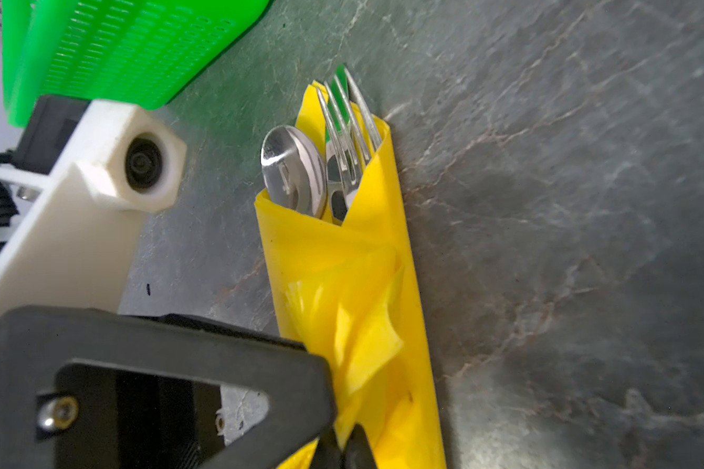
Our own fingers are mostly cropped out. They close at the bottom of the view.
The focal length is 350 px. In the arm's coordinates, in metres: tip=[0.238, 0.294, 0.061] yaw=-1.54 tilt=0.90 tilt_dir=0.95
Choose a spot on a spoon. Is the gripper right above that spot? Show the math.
Spoon: at (292, 164)
Where the gripper would land: (388, 416)
Error right in the image: about -0.056 m
Error up in the image: about 0.084 m
Image right, in the arm's axes = (cos(yaw), sin(yaw)) = (cos(-1.54), sin(-1.54)) = (0.031, -1.000)
Image up, in the arm's axes = (-sin(yaw), cos(yaw)) = (1.000, 0.031)
Move = error right * image right + error up * image up = -0.056 * (0.031, -1.000) + 0.084 * (1.000, 0.031) = (0.082, 0.059) m
Target = tip + move = (0.238, 0.294) + (0.082, 0.059) = (0.320, 0.353) m
Distance to move = sqrt(0.082^2 + 0.059^2) = 0.101 m
Lined up (within 0.02 m)? 0.101 >= 0.02, so no
